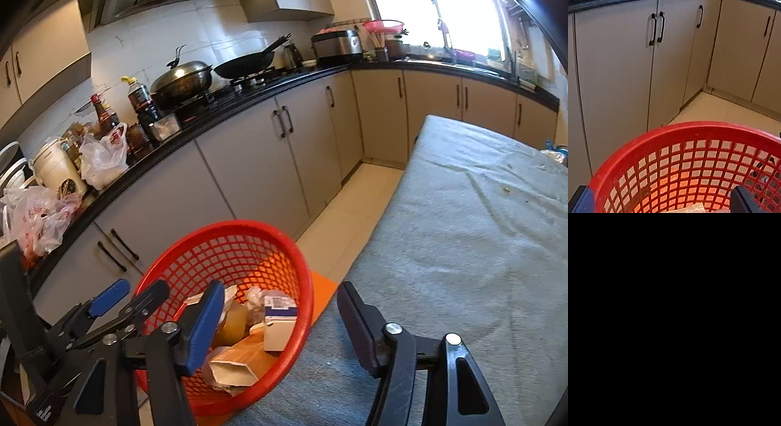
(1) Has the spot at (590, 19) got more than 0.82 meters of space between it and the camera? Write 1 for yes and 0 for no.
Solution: 0
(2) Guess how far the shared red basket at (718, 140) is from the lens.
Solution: 0.226 meters
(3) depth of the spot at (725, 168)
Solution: 0.232 meters
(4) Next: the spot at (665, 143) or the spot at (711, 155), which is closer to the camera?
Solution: the spot at (665, 143)
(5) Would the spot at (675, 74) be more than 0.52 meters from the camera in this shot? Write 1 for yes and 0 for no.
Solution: 1
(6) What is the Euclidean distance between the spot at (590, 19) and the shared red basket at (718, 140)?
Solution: 0.513 meters
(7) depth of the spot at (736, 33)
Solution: 1.464 meters
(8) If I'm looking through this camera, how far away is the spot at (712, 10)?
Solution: 1.330 meters
